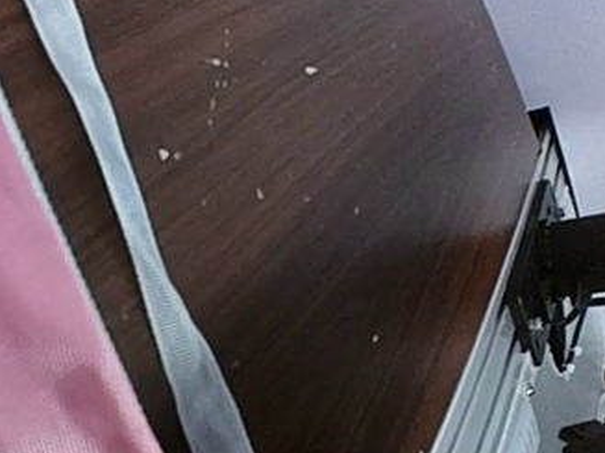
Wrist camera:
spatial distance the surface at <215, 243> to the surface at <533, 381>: 0.324 m
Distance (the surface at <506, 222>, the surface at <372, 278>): 0.216 m
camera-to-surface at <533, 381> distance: 0.429 m
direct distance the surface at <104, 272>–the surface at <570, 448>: 0.143 m
